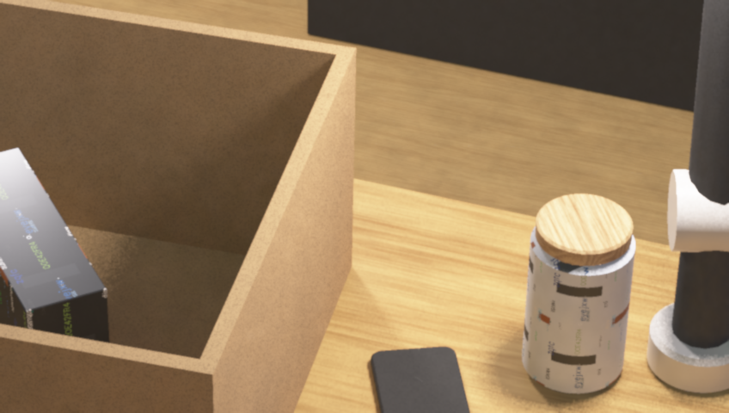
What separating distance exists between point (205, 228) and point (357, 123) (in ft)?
4.480

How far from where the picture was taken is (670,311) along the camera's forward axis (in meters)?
2.152

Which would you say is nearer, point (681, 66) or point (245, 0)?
point (681, 66)

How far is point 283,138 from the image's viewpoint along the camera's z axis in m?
2.167

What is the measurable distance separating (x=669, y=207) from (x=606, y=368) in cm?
13.7

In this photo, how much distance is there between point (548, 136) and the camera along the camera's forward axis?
358.2 centimetres

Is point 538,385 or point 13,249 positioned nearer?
point 13,249

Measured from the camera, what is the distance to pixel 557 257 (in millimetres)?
2045

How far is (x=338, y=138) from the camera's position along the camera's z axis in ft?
6.887

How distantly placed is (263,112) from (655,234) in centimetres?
134.7

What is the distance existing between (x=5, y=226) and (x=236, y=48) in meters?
0.245

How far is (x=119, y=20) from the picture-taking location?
2.136 m

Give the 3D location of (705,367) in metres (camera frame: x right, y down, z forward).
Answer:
(0.267, 0.126, 2.107)

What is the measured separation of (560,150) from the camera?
355.8 centimetres

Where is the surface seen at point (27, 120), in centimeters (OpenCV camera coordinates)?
(-27.8, -7.1, 222.0)

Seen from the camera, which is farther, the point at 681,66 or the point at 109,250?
the point at 681,66

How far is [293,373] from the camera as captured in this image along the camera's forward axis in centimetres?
207.5

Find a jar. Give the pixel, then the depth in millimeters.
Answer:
[578,293], 2054 millimeters
